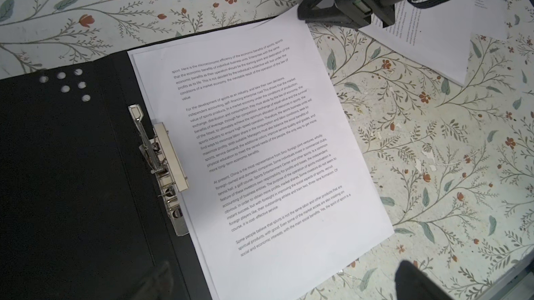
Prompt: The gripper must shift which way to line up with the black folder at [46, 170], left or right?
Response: left

